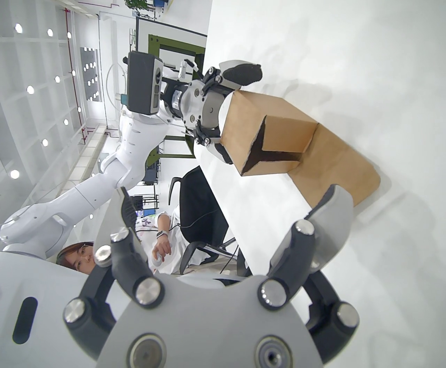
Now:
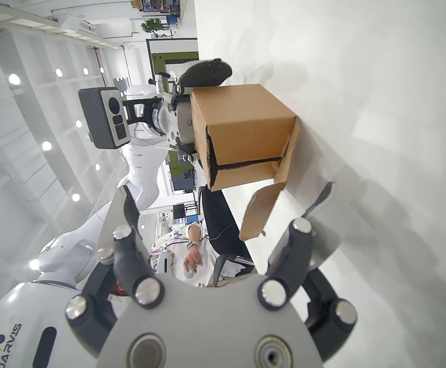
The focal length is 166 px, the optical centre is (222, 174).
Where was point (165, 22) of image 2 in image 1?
[151, 3]
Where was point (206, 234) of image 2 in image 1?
[178, 223]
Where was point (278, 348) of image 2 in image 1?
on the gripper
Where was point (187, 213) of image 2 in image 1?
[145, 206]
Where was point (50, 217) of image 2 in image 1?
out of view
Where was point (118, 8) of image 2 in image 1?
out of view
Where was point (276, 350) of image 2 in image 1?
on the gripper
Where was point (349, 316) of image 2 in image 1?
on the gripper
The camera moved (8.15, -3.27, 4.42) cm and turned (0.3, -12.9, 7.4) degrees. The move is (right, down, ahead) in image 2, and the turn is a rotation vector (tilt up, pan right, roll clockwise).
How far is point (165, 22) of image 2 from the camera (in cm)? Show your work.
In image 1: (151, 3)
Lens distortion: too large to triangulate
Estimated depth ≈ 357.8 cm
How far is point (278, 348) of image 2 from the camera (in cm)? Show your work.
In image 1: it moves with the camera, so can't triangulate
Estimated depth ≈ 4.3 cm
